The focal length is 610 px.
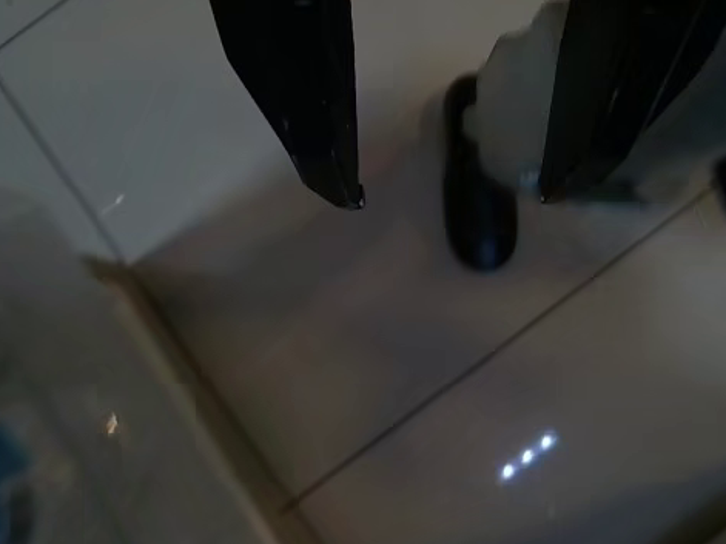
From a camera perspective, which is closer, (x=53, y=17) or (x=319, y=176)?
(x=319, y=176)

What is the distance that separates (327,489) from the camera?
0.609 m

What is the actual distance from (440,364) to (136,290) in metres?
0.320

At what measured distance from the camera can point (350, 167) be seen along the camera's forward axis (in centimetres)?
10.2

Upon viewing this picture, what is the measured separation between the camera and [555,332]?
2.005 feet

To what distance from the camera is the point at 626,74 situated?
75 millimetres

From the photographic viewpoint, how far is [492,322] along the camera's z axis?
24.35 inches

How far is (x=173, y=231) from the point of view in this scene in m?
0.640

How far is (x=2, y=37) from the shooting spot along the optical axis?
0.662 m

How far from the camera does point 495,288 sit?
0.622m

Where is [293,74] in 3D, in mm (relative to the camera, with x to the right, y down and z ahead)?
(-9, -25, 77)

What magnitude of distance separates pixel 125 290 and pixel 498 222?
374mm

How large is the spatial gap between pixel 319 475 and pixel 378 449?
64 mm

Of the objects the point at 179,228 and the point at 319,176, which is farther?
the point at 179,228

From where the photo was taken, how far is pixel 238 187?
64.3cm

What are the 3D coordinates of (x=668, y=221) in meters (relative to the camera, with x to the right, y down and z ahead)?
(0.315, -0.053, 0.610)

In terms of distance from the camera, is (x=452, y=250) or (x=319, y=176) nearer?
(x=319, y=176)

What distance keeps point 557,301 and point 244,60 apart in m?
0.581

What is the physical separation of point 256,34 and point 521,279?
0.576 m

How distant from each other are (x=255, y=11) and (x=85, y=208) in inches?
25.05

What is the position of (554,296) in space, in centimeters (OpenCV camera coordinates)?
(19.6, 2.6, 61.5)
